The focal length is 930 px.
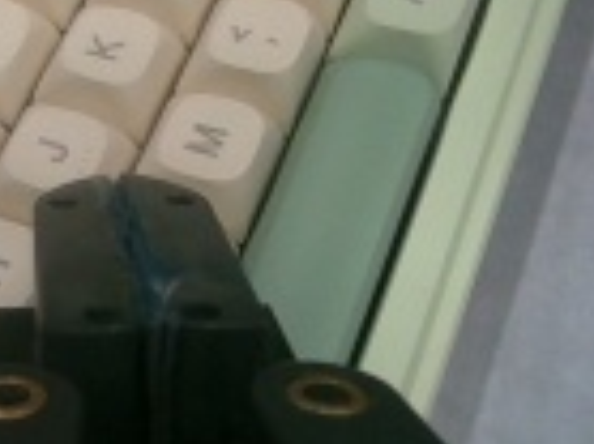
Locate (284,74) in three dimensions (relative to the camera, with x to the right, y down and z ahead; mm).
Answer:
(-3, -20, 135)

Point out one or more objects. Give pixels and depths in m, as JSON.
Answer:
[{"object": "space bar", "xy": [331, 177], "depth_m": 0.129}]

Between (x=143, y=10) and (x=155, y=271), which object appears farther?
(x=143, y=10)

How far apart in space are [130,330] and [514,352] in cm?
8.3

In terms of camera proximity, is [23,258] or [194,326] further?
[23,258]

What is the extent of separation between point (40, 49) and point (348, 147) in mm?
47

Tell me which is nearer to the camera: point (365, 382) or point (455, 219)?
point (365, 382)

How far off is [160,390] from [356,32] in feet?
0.25

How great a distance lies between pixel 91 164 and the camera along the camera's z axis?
12.5cm

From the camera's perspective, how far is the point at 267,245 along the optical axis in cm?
12.4

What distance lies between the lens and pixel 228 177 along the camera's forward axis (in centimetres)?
12.6

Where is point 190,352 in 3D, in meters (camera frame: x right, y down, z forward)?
(-0.010, 0.012, 0.083)

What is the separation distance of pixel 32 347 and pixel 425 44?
0.08 meters

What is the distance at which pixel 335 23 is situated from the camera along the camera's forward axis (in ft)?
0.48

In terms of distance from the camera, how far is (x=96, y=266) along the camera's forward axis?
0.09 m

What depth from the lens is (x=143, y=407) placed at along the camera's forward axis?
0.274 ft

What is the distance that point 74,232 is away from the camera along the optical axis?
0.321 ft

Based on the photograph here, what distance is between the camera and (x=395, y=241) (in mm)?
134
